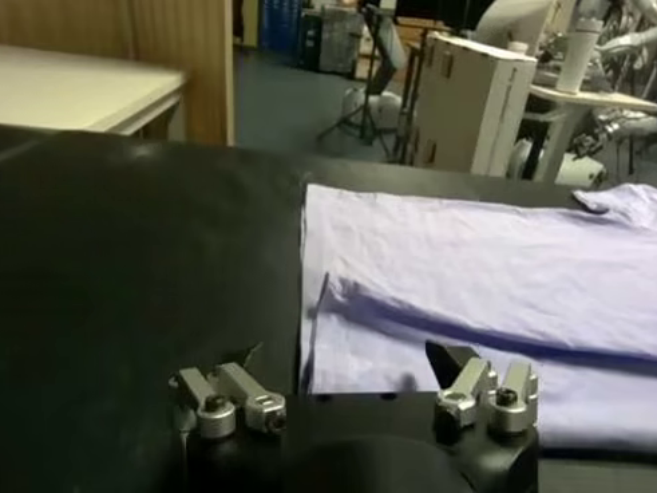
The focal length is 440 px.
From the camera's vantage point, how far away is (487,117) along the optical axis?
4.009 feet

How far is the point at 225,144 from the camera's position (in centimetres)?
106.3

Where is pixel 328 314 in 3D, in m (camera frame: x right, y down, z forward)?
(0.000, 0.046, 0.298)

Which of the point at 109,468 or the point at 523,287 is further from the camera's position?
the point at 523,287

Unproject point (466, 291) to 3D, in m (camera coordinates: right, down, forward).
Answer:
(0.108, 0.035, 0.342)

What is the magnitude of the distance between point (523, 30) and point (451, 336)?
238.7cm

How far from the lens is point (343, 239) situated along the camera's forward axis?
0.389m

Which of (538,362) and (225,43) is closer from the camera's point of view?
(538,362)

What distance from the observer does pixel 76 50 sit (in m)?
1.246

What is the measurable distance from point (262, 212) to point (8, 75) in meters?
0.717

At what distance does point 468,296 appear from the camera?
33.5 cm

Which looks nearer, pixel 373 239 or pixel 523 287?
pixel 523 287

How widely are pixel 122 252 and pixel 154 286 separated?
54 mm

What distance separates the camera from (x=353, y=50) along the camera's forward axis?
5.688m

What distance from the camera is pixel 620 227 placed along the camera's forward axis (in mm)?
472

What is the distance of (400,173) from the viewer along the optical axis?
0.556m

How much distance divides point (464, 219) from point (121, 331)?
1.089ft

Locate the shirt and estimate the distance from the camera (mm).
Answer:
[503, 283], 358 mm
